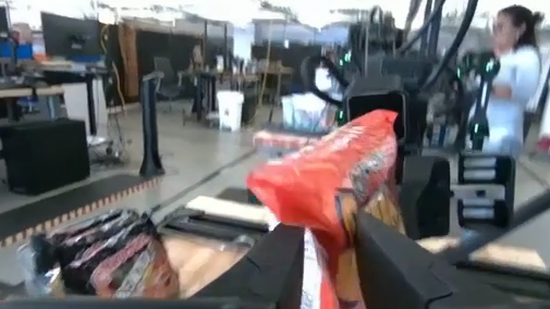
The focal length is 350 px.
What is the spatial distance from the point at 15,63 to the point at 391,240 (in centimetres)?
455.3

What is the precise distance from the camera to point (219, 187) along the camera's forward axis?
11.601ft

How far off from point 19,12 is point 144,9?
156.0 cm

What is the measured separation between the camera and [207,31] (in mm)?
5402

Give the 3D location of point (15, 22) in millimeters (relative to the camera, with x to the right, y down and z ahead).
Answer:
(-2719, -1390, 3964)

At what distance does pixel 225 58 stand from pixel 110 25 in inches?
63.13

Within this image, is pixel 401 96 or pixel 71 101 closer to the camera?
pixel 401 96

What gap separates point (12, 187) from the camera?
3276 mm

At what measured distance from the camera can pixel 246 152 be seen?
483.7 cm

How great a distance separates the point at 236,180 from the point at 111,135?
2.163 metres

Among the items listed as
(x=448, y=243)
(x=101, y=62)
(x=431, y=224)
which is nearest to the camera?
(x=431, y=224)

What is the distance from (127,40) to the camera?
5.191m

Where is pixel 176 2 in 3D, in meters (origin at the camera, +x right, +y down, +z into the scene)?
(-1.396, -2.181, 5.261)

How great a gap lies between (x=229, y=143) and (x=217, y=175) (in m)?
1.396

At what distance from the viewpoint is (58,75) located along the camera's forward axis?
4.013 meters

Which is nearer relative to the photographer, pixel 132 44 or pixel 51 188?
pixel 51 188

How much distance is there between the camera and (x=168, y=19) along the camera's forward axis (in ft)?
17.371

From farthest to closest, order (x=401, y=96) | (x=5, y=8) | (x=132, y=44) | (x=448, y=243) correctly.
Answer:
(x=132, y=44), (x=5, y=8), (x=448, y=243), (x=401, y=96)

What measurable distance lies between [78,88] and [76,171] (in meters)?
1.274

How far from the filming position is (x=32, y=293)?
455 millimetres

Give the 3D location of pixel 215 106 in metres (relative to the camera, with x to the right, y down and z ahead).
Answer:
(-0.947, -0.773, 5.798)

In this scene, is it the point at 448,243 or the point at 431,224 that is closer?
the point at 431,224

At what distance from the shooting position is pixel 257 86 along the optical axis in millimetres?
5468
